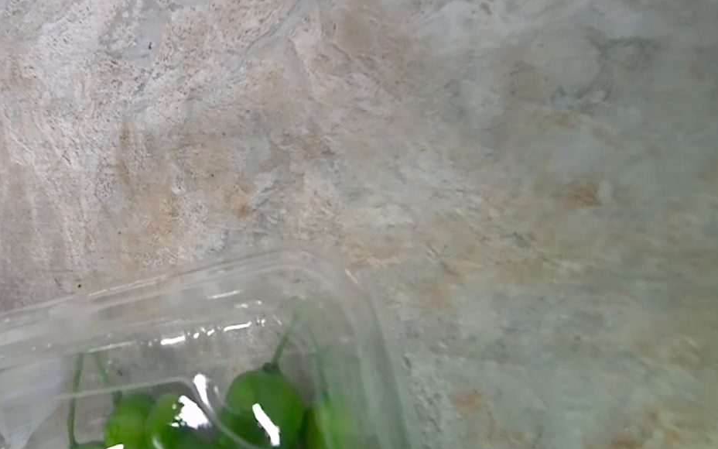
lens-to-spot at 305,340 distance ... 17.1 cm
true distance the spot at 305,340 to the spot at 394,166 ... 5.8 cm
estimated 3D distance, the spot at 203,165 to the spot at 254,305 ... 4.9 cm
the spot at 394,166 z distance from camera ... 16.8 cm
camera depth of the spot at 570,327 ... 16.0 cm
